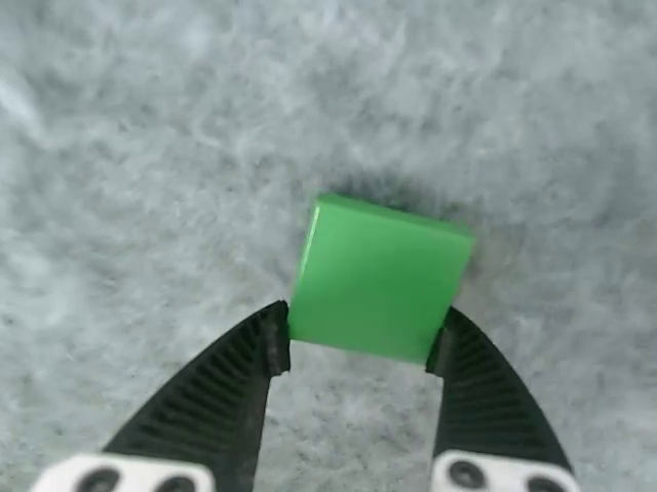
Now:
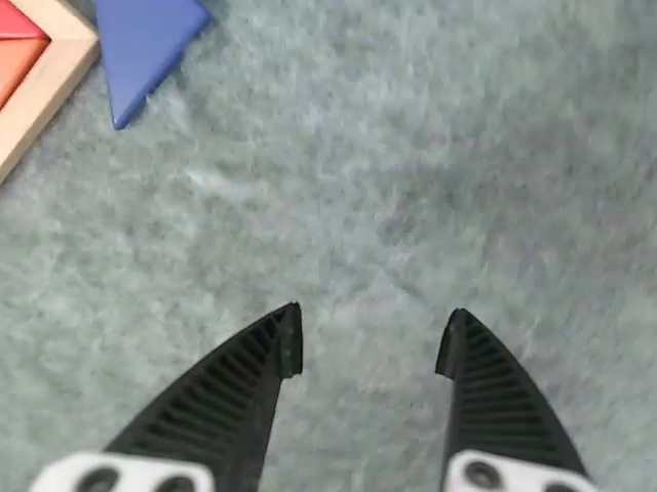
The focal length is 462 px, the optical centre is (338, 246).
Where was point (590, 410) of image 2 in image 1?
out of view
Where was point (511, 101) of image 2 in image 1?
[542, 85]
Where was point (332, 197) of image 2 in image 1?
[223, 167]
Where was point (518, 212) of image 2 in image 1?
[502, 257]
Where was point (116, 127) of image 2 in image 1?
out of view
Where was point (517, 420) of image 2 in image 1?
on the gripper
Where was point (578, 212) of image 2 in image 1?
[593, 279]
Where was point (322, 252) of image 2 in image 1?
[203, 240]
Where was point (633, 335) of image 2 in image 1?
[611, 444]
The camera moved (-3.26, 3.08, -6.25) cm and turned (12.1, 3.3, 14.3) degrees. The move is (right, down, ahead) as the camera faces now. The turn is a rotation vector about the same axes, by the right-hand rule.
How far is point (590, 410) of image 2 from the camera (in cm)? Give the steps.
In image 1: out of view, so can't triangulate
Depth ≈ 20.8 cm
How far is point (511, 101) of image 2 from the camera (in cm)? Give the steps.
In image 1: (542, 85)
Lens distortion: small
Without the rotation = (542, 85) rotated by (-12.1, -3.3, -14.3) degrees = (470, 152)
Disparity in y = 152 - 101 = 51 px
Pixels from centre = 152 - 246 = -94 px
Depth = (focal length · move down - pixels from centre · move ahead) / disparity = (462 · 3.08 - (-94) · (-6.25)) / 51 = (1422.96 - 587.5) / 51 = 835.46 / 51 = 16.4 cm
